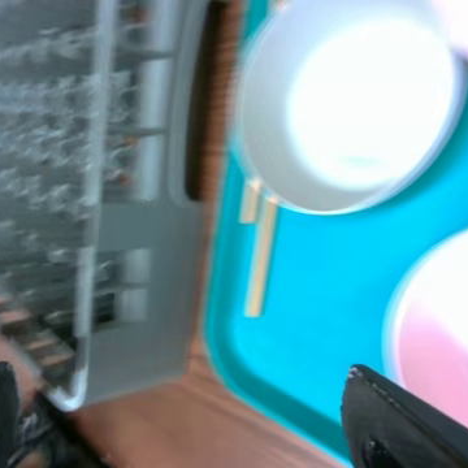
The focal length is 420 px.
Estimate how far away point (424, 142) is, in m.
0.221
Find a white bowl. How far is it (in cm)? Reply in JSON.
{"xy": [354, 73], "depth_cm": 24.6}
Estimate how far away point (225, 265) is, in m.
0.320
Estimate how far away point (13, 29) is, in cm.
50.2
